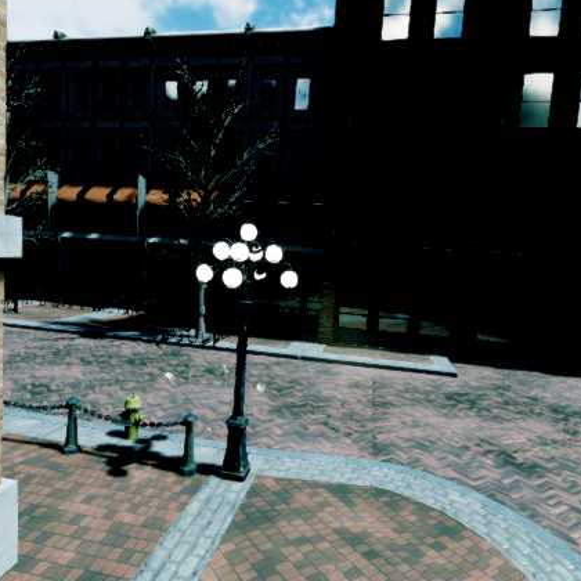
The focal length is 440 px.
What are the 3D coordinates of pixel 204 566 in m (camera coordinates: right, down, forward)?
(-0.91, 2.90, 4.60)

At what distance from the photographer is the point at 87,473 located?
630 centimetres

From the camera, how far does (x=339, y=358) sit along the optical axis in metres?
14.6

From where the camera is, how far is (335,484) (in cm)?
667

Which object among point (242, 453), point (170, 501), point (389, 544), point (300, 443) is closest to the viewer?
point (389, 544)

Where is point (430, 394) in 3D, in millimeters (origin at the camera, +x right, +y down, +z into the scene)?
(3717, 2794, 11846)

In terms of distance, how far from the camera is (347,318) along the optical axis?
1709 cm

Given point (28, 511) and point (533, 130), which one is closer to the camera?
point (28, 511)

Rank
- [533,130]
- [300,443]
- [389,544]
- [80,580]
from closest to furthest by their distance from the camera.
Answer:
1. [80,580]
2. [389,544]
3. [300,443]
4. [533,130]

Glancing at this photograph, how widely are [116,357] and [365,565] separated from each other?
10.6 metres

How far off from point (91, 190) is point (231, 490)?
20315mm

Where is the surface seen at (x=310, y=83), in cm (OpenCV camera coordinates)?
(91, -960, 2071)

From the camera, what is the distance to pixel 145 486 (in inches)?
240

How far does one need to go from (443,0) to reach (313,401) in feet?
48.0

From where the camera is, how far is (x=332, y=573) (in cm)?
466

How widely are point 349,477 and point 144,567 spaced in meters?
3.41

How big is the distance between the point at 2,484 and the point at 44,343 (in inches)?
452

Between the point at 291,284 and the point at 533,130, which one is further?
the point at 533,130

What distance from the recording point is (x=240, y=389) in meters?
6.39

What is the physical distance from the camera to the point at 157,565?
15.0ft

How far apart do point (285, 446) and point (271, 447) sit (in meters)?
0.27

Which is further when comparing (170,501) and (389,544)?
(170,501)

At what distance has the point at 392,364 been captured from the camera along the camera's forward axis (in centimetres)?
1437
